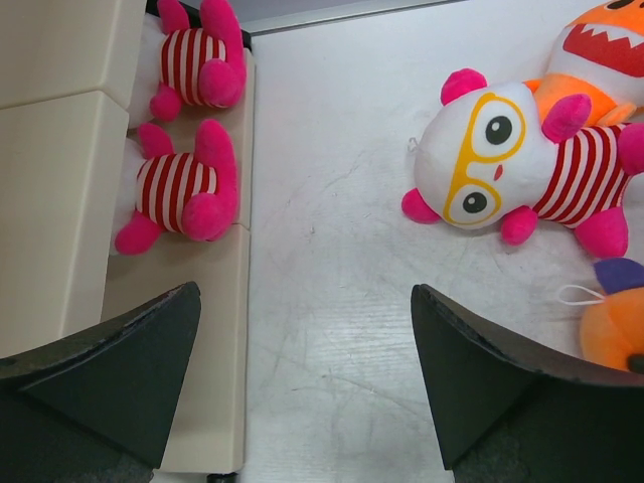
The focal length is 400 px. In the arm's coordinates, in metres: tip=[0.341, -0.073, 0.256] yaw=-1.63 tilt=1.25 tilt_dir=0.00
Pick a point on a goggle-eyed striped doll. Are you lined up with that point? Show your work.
Goggle-eyed striped doll: at (492, 161)
Going straight down, the gripper lands at: (356, 353)
Error right in the image ≈ 0.119 m
Error up in the image ≈ 0.139 m
Image right, in the arm's axes = (cos(yaw), sin(yaw)) = (cos(-1.63), sin(-1.63)) = (-0.059, -0.998)
Image up, in the arm's axes = (-sin(yaw), cos(yaw)) = (0.998, -0.059)
Move = error right * image right + error up * image up = 0.119 * (-0.059, -0.998) + 0.139 * (0.998, -0.059) = (0.132, -0.127) m
New position = tip + move = (0.341, -0.073) + (0.132, -0.127) = (0.473, -0.200) m
Distance to move = sqrt(0.132^2 + (-0.127)^2) = 0.183 m
Lined up (within 0.02 m)? 0.183 >= 0.02, so no
